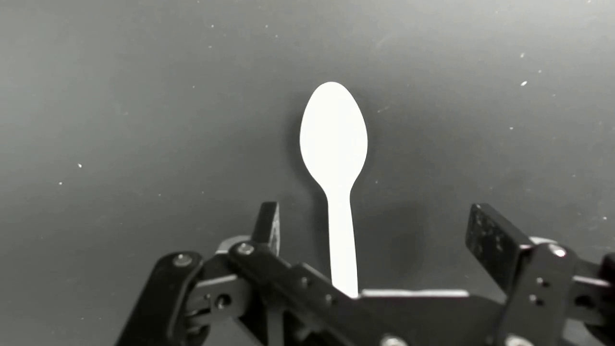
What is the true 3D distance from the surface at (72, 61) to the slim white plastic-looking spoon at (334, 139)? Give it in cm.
13.6 cm
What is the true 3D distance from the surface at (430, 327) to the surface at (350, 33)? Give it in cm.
13.5 cm
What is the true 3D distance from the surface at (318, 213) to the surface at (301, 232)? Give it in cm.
1.5 cm
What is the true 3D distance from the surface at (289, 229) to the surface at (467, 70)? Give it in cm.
12.1 cm
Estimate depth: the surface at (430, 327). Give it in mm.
85 mm
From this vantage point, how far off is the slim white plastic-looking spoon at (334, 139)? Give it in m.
0.172 m
